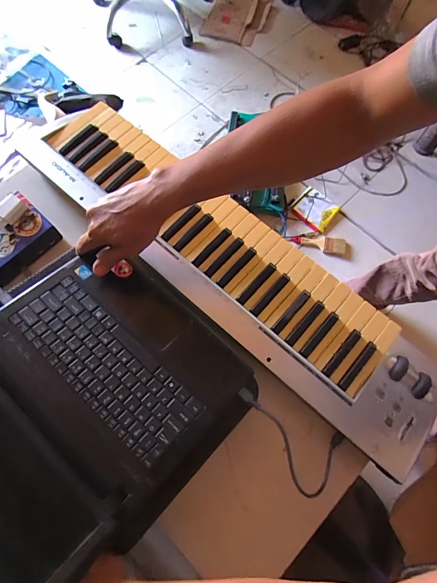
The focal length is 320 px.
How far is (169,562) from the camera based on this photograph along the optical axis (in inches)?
19.43

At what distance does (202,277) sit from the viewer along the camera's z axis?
50.2 cm

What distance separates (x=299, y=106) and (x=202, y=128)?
1233 millimetres

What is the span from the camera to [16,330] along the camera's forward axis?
1.310 ft

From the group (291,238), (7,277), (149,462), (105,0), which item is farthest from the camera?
(105,0)

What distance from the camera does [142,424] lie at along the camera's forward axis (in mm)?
373

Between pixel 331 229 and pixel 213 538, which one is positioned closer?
pixel 213 538

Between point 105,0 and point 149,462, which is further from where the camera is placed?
point 105,0

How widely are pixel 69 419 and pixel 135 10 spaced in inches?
76.80

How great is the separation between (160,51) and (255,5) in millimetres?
526

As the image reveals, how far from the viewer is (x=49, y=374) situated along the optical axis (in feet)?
1.250

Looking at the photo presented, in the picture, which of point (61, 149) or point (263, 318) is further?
point (61, 149)

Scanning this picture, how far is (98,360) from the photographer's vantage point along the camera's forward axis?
39.9cm

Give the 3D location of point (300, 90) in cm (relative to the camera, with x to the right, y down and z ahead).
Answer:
(37.8, -93.1, 157.7)

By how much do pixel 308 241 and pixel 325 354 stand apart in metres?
0.868

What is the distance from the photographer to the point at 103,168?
0.575 meters

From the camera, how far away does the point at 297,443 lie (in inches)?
18.90

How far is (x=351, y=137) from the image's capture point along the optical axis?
352mm

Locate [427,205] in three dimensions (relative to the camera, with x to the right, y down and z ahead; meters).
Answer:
(0.838, -0.342, 1.350)

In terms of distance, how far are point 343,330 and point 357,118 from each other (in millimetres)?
282

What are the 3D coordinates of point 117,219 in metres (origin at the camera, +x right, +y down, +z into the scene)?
(-0.123, -0.086, 0.394)

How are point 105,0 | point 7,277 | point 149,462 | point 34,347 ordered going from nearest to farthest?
point 149,462
point 34,347
point 7,277
point 105,0

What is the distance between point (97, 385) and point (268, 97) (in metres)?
1.555
